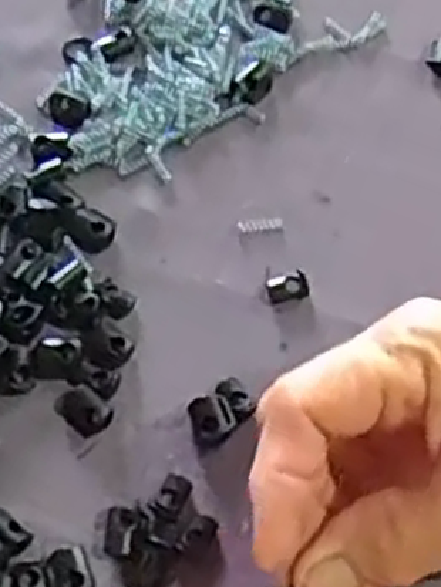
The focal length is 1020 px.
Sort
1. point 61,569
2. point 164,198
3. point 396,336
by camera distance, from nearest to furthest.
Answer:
point 396,336, point 61,569, point 164,198

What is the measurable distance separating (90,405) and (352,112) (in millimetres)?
148

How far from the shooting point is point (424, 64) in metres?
0.391

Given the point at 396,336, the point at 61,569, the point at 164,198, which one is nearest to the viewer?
the point at 396,336

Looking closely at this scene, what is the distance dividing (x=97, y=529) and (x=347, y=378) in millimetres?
103

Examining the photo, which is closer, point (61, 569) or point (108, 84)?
point (61, 569)

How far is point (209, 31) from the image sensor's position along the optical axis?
0.394m

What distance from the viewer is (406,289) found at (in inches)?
14.04

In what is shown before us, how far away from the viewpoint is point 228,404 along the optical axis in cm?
33.2

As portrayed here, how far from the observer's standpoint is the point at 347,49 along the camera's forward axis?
397 mm

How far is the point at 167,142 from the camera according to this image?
0.374m

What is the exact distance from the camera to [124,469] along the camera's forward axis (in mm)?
329

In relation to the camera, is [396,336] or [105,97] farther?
[105,97]

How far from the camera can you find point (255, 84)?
1.261 ft

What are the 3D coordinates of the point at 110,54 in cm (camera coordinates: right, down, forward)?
(-4.3, -9.3, 38.9)

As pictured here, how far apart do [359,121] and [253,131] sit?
4.0 centimetres

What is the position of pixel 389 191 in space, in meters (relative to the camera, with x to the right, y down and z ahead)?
(0.061, -0.037, 0.372)

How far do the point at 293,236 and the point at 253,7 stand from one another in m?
0.102

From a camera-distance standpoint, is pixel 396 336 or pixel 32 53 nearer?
pixel 396 336

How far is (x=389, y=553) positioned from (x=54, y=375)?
0.126 m

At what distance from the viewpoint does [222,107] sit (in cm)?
38.1

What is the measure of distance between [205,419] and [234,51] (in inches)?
5.83

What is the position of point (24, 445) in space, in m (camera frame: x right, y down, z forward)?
(-0.062, 0.048, 0.332)
